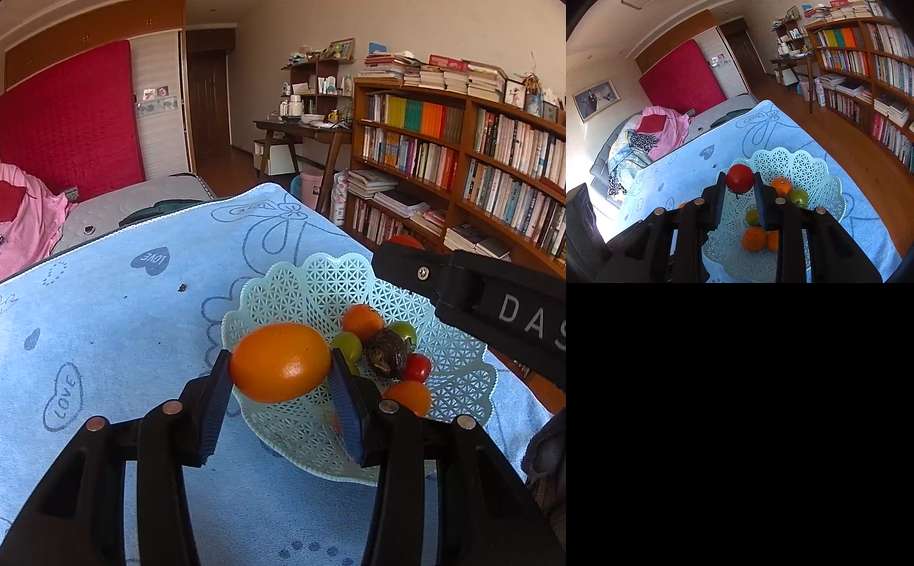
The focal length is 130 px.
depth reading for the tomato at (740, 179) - 0.1 metres
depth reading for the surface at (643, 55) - 2.4 metres
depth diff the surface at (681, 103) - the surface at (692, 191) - 2.6 metres
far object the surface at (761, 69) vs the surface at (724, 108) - the surface at (761, 69)
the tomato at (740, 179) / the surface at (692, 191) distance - 0.3 metres
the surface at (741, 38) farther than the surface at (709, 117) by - 2.2 metres
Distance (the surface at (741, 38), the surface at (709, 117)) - 4.4 metres
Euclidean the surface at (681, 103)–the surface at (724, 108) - 1.6 metres
